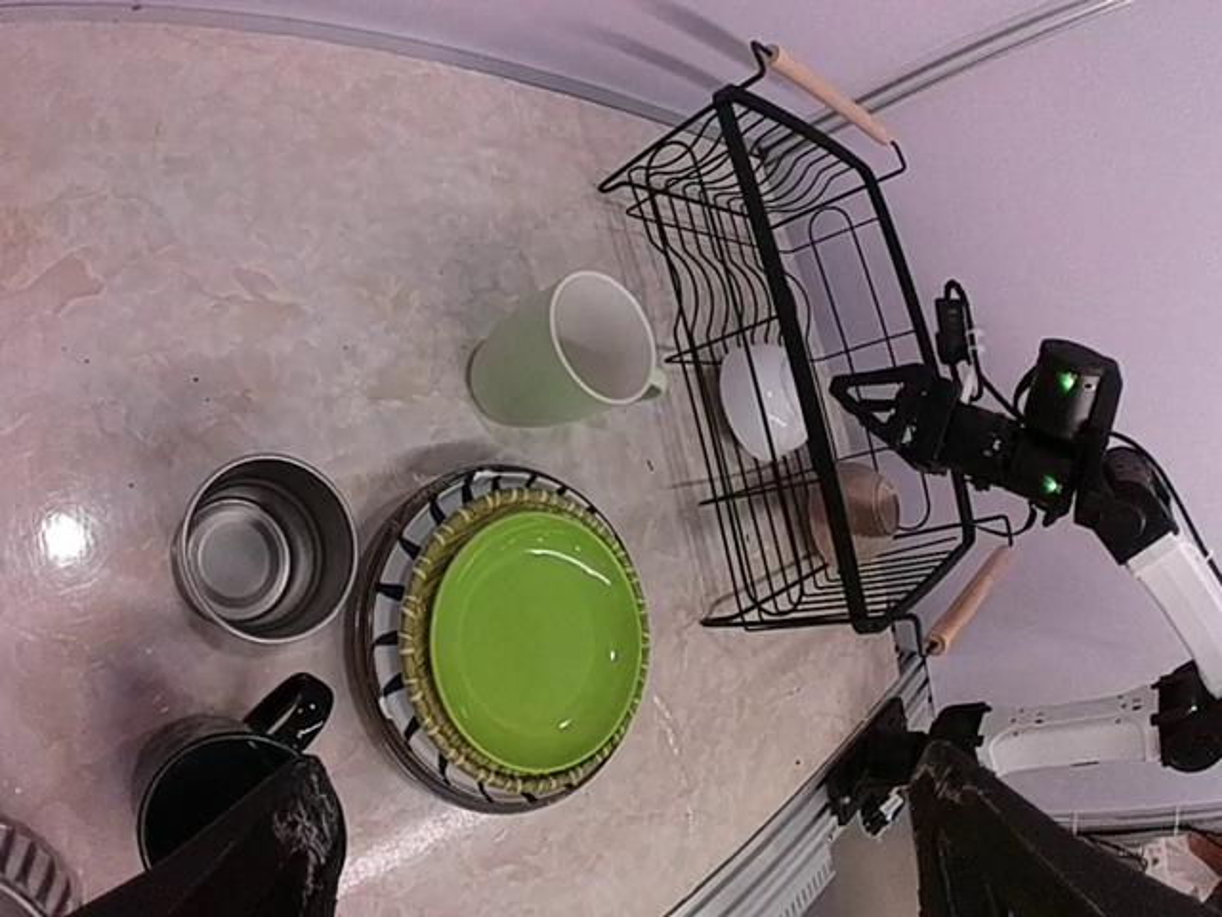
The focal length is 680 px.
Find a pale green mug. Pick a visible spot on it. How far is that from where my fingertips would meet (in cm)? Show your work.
Where the fingertips would meet: pixel (621, 794), depth ~ 9.4 cm
Pale green mug: pixel (562, 377), depth ~ 36.3 cm
Forward = object depth - fingertip depth = 36.3 - 9.4 = 26.9 cm
Right of the fingertips ~ -2.9 cm
Down from the fingertips ~ -9.6 cm
Distance = sqrt(forward**2 + right**2 + down**2) = sqrt(26.9**2 + (-2.9)**2 + (-9.6)**2) = 28.7 cm
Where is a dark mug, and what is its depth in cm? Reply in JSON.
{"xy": [201, 763], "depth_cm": 20.4}
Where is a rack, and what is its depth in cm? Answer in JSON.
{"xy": [766, 218], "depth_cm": 44.0}
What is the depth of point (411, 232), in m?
0.423
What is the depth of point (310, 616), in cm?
27.3
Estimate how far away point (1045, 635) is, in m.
0.722
